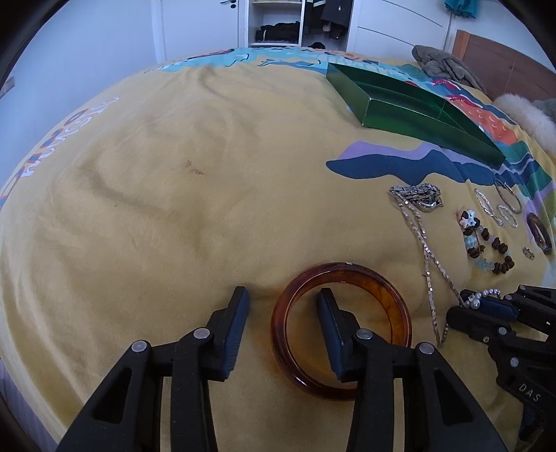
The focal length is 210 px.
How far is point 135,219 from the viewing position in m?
0.117

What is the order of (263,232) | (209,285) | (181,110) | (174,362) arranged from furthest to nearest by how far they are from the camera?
(181,110) > (263,232) > (209,285) > (174,362)

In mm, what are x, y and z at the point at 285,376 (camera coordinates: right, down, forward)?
(1, 64, 83)

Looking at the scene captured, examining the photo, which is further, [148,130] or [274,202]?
[148,130]

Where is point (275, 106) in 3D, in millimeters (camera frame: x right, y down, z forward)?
(-9, -154, 219)

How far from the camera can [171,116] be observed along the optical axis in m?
0.202

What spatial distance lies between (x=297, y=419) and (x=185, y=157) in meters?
0.194

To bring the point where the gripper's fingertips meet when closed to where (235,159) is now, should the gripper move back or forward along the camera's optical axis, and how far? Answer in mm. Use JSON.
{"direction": "forward", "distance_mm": 30}

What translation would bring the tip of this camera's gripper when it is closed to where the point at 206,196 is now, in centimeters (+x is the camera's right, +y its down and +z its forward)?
(-5.1, -6.2, 0.5)

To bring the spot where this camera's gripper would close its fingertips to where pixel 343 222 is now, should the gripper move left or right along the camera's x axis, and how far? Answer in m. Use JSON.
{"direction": "right", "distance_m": 0.039}

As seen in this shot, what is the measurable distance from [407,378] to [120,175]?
0.752ft

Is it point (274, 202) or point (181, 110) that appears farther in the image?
point (181, 110)

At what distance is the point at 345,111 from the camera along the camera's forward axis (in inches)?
8.82

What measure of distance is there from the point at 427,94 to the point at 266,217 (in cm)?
48.8

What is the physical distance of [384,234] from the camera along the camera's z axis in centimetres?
12.9

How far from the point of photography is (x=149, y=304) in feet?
0.305

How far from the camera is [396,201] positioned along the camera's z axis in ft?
0.483

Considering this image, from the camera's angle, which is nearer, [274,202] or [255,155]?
[274,202]

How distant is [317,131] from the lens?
0.622 feet

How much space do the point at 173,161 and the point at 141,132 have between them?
0.093 metres

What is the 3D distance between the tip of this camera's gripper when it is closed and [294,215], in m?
0.049

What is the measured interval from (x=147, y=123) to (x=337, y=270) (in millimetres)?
263

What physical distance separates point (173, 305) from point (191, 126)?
177 mm

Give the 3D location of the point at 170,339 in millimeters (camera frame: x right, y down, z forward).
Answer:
(-55, 51, 86)

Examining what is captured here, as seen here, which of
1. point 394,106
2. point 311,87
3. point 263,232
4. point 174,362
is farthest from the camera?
point 311,87

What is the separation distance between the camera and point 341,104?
0.235 m

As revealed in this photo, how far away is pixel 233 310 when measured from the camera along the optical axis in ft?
0.291
